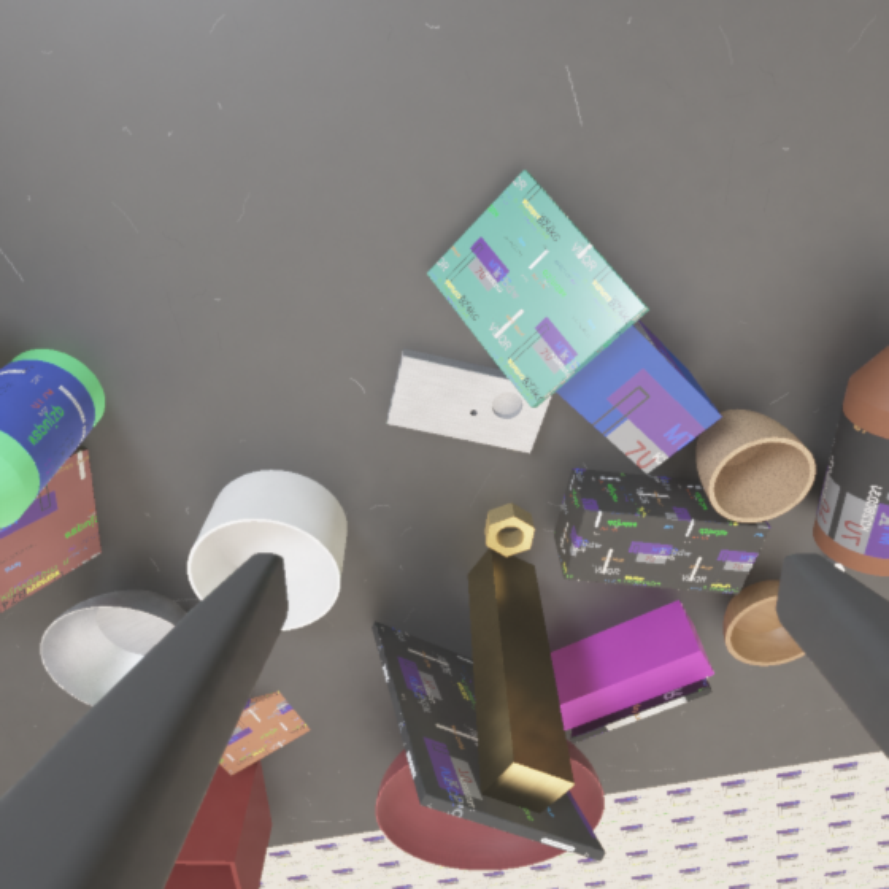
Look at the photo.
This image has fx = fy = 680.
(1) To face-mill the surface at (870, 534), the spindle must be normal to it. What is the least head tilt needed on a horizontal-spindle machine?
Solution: ~54 degrees
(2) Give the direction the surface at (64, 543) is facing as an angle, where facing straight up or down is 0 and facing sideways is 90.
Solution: ~60 degrees
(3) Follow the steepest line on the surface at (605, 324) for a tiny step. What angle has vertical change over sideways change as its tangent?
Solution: ~40 degrees
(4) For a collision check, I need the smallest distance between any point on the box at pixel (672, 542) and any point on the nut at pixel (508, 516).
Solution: ~0.02 metres
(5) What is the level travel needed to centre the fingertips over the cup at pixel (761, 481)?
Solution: ~0.25 metres
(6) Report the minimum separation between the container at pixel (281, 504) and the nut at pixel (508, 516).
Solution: ~0.10 metres
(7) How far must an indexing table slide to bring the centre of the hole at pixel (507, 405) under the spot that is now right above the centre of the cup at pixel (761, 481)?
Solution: ~0.16 metres
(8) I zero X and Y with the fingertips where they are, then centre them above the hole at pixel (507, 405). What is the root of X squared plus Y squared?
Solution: ~0.14 metres
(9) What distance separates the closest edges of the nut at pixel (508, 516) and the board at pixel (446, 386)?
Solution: ~0.05 metres
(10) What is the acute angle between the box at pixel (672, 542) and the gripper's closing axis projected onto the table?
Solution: ~9 degrees
